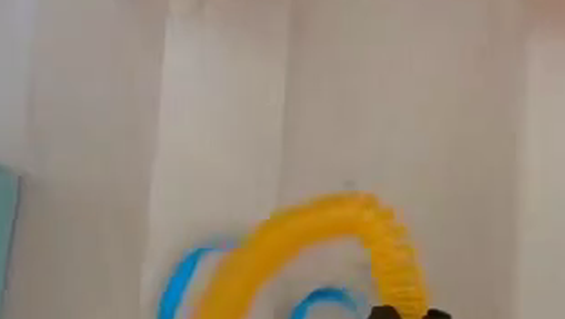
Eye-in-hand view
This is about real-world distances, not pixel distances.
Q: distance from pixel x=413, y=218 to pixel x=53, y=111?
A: about 13.9 centimetres
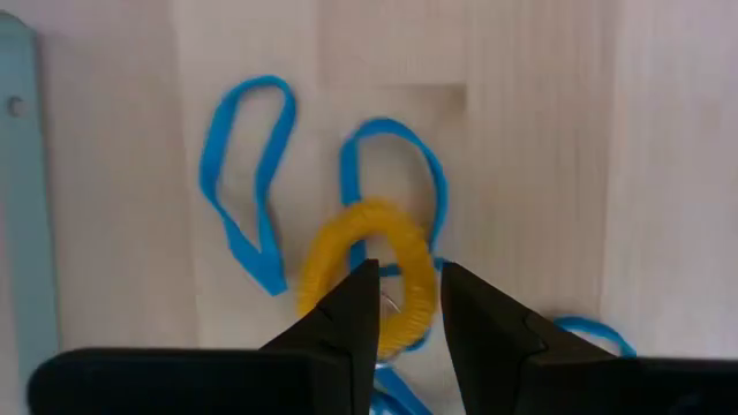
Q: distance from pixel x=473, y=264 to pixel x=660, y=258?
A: about 6.1 centimetres
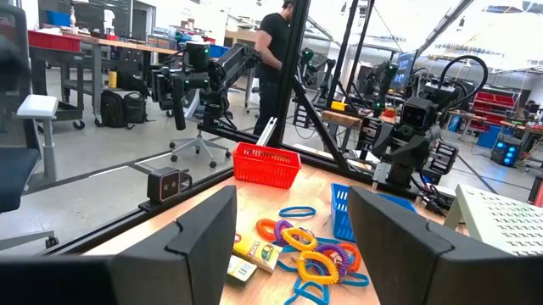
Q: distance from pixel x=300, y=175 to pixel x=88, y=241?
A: about 47.9 centimetres
